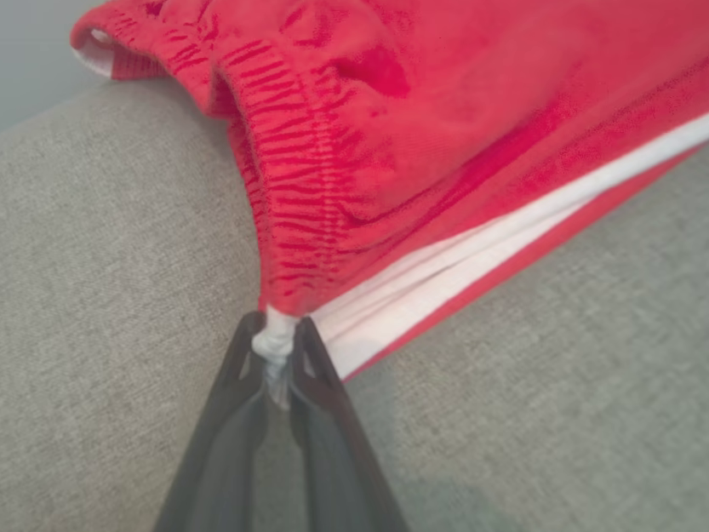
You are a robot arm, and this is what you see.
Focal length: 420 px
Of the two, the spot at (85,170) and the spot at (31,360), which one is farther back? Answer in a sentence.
The spot at (85,170) is more distant.
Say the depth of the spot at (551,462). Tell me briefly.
About 11.3 cm.
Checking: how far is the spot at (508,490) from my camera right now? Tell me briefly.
Roughly 10.9 cm.
